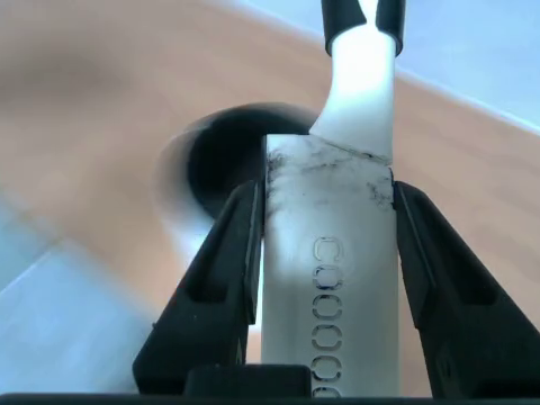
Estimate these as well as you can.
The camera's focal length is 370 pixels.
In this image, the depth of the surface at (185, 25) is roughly 805 mm.
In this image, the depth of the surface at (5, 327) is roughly 1206 mm.
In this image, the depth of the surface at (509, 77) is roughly 543 mm.
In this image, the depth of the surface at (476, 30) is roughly 528 mm.
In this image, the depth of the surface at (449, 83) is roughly 610 mm.
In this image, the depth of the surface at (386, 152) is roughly 120 mm.
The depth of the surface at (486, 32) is 520 mm.
